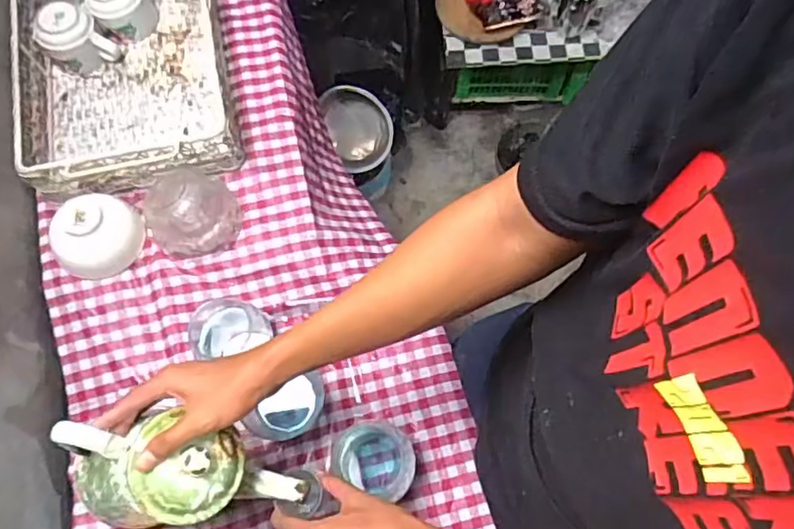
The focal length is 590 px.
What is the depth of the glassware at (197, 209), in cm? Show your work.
Endpoints: (142, 214), (241, 214)
Physical size ≈ 12.4 cm
Size in pixels = 241 − 142 = 99 px
Distance = focal length × physical size ÷ size in pixels = 590 × 12.4 ÷ 99 = 73.9 cm
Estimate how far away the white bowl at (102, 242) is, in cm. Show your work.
Endpoints: (47, 235), (145, 235)
Physical size ≈ 12.0 cm
Size in pixels = 145 − 47 = 98 px
Distance = focal length × physical size ÷ size in pixels = 590 × 12.0 ÷ 98 = 72.2 cm
